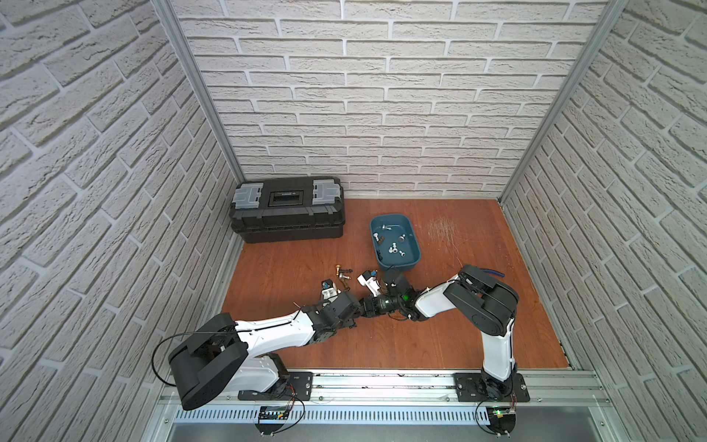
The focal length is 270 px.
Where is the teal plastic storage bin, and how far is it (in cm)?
(397, 246), 105.7 cm
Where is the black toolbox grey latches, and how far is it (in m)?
(268, 209), 0.948 m
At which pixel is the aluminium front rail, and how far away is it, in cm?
(352, 389), 76.7 cm
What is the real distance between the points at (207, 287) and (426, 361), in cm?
78.5
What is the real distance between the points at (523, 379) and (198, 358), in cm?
83.4
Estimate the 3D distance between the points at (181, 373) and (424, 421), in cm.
60.4
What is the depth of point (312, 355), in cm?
81.3
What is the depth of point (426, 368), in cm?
79.5
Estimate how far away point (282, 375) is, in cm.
64.2
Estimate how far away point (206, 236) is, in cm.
94.3
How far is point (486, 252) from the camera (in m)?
1.050
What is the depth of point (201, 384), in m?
0.416
